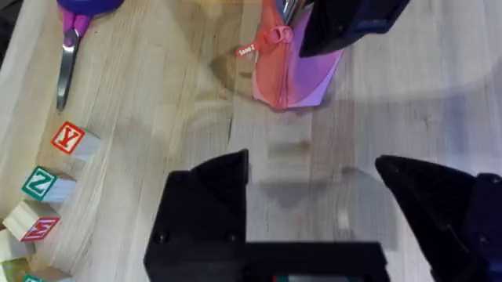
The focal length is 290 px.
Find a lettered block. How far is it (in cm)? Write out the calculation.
Pixel: (74, 140)
Edges: (69, 154), (82, 128)
Apparent span = √((82 - 69)² + (154 - 128)²) = 29 px
True span ≈ 3.0 cm
Depth = focal length · true span / apparent span = 290 · 3.0 / 29 = 30.0 cm
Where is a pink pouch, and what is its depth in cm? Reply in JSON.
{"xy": [292, 77], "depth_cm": 27.1}
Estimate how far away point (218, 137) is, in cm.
32.3
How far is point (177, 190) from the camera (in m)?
0.149
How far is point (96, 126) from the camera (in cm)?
34.3
